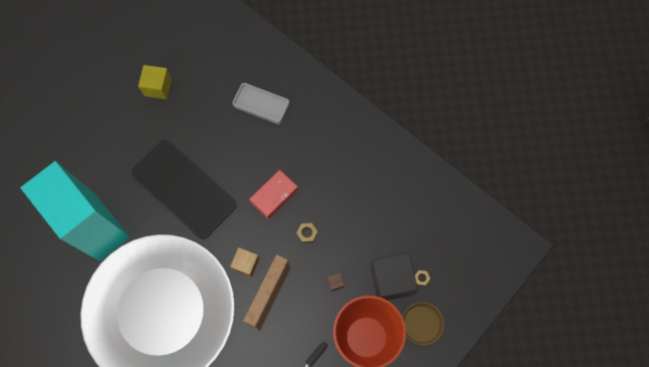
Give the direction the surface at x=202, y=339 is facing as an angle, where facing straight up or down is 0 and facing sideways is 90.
about 21 degrees
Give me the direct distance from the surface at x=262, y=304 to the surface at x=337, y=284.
about 113 mm
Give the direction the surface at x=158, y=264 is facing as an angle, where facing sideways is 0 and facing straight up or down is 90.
about 69 degrees
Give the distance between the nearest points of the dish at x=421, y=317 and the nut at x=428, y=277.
about 25 mm
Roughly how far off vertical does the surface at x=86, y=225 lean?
about 0 degrees
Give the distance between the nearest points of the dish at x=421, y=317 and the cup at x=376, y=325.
about 15 mm
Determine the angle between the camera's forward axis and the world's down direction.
about 17 degrees
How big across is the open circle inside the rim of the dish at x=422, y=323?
about 55 mm
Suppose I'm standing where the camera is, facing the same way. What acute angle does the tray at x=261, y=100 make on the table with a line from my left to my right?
about 22 degrees
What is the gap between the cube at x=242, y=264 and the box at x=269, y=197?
about 57 mm
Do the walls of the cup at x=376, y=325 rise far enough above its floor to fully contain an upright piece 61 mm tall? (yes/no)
yes
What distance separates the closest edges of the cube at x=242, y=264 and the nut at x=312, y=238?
about 63 mm
